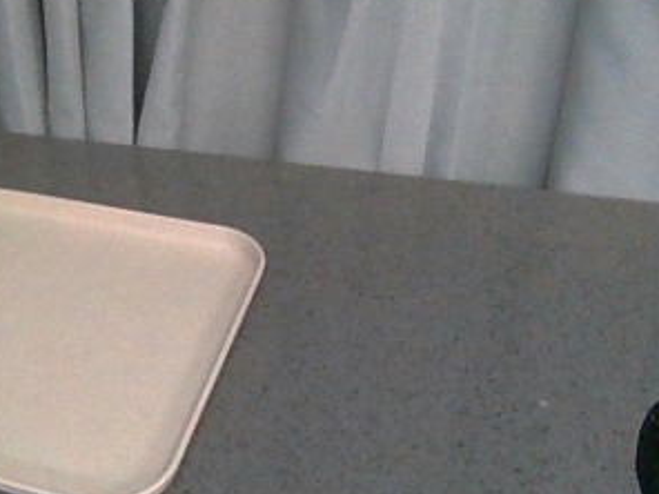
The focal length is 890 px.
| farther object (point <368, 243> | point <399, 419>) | point <368, 243> |
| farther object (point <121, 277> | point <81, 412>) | point <121, 277> |
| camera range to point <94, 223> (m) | 0.570 |
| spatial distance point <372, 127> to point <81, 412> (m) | 0.298 |
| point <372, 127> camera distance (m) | 0.625 |
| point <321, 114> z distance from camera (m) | 0.615 |
